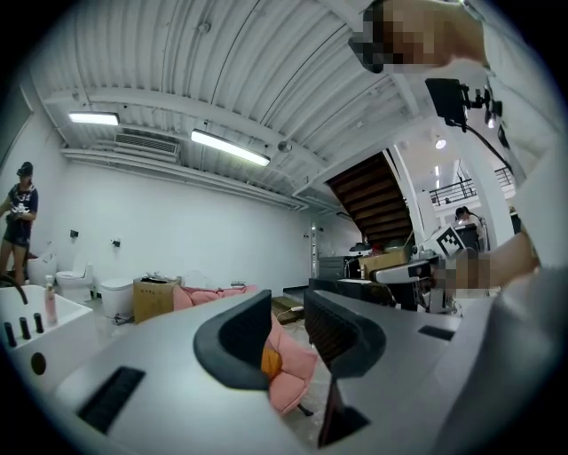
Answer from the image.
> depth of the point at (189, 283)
187.1cm
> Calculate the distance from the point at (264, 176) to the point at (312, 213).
203.6cm
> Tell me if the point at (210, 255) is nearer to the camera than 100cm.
No
